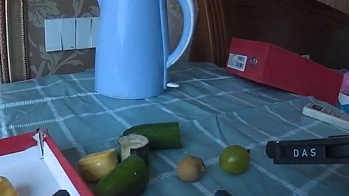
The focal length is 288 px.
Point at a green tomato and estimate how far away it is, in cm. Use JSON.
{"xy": [234, 159], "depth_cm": 30.5}
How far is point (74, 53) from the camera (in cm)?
78.1
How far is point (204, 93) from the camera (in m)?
0.607
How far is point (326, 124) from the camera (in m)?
0.472
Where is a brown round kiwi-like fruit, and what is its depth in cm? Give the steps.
Position in the image: (191, 168)
Edge pixels: (177, 165), (204, 172)
Apparent span = √((204 − 177)² + (172 − 165)²) = 28 px
Actual span ≈ 3.0 cm
Depth = focal length × actual span ÷ apparent span = 288 × 3.0 ÷ 28 = 30.9 cm
